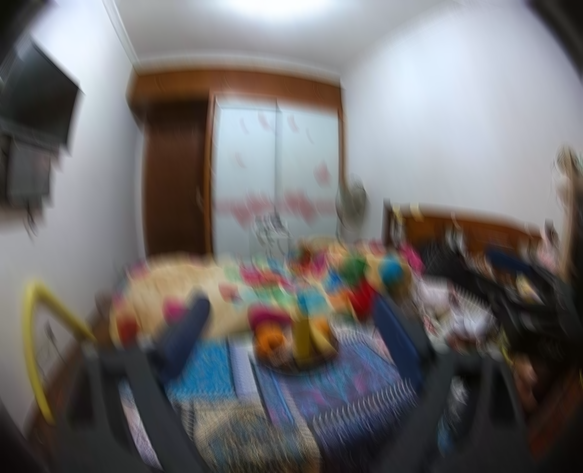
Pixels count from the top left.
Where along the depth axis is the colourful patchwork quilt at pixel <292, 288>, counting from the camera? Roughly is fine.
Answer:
95 cm.
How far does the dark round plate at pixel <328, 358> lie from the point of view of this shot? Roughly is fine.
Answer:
42 cm.
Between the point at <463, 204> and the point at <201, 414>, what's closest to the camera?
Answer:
The point at <201, 414>.
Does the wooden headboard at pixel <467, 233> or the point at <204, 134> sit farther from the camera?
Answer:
The point at <204, 134>.
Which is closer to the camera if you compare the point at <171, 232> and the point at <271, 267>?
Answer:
The point at <271, 267>.
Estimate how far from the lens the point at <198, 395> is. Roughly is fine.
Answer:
31 cm.
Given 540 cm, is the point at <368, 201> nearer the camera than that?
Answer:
Yes.
